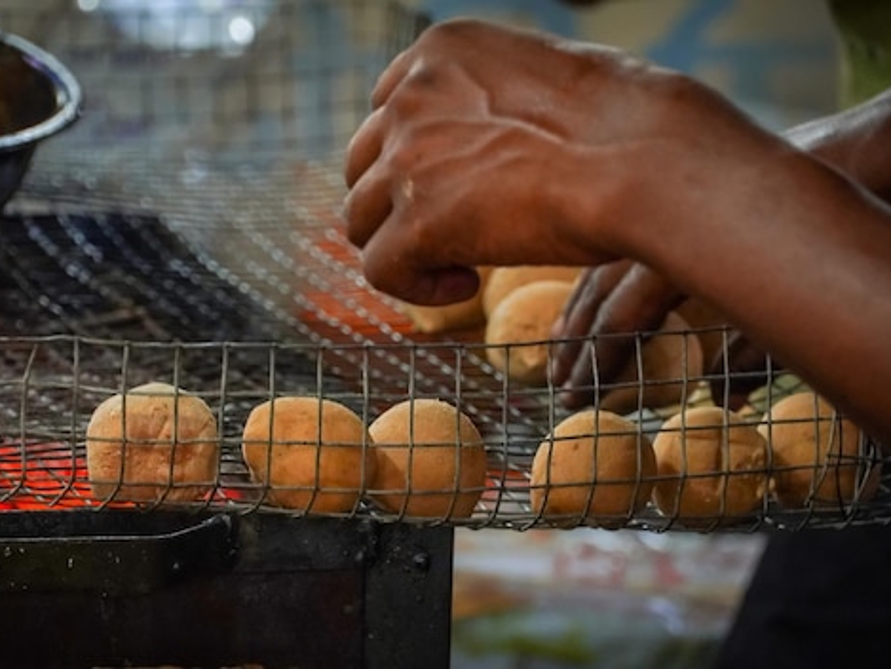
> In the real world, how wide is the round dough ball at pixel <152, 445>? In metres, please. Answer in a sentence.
It measures about 0.046 metres.
